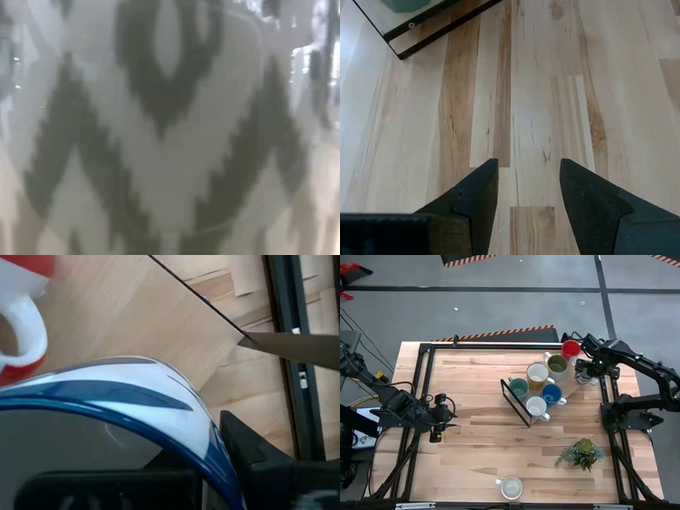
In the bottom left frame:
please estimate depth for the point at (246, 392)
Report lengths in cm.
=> 20.6
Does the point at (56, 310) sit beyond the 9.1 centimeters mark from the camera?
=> Yes
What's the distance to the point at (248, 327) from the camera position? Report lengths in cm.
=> 19.3
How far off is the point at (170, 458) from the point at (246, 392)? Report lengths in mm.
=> 159
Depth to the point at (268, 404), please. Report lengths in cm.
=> 20.7
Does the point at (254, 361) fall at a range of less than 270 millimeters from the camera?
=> Yes
